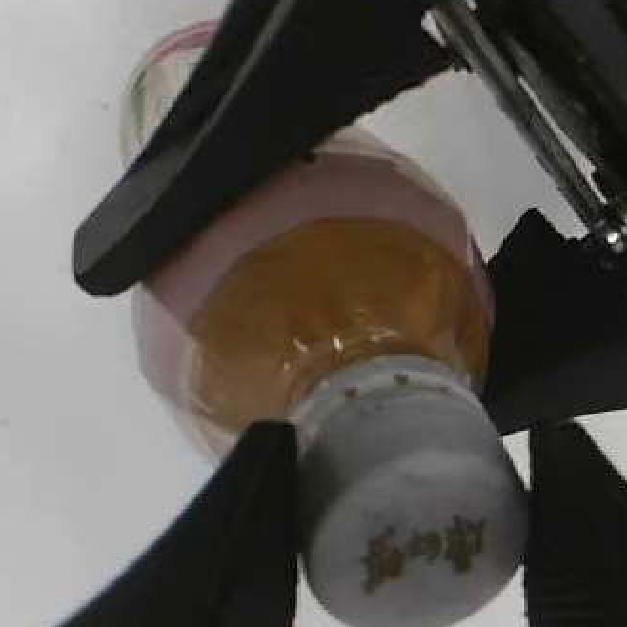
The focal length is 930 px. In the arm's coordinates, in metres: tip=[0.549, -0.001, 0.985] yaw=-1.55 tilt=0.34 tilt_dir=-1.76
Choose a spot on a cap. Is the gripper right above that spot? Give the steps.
Cap: at (412, 528)
Spot straight below the gripper: (416, 500)
Offset right in the image ≈ -0.004 m
Offset up in the image ≈ 0.004 m
Image right, in the arm's axes = (cos(yaw), sin(yaw)) = (cos(-1.55), sin(-1.55)) = (0.021, -1.000)
Image up, in the arm's axes = (-sin(yaw), cos(yaw)) = (1.000, 0.021)
Move = offset right × image right + offset up × image up = -0.004 × (0.021, -1.000) + 0.004 × (1.000, 0.021) = (0.004, 0.004) m
Target = tip + move = (0.549, -0.001) + (0.004, 0.004) = (0.553, 0.003) m
Length of the move = √(0.004² + 0.004²) = 0.006 m
Lined up (within 0.02 m)? 0.006 < 0.02, so yes
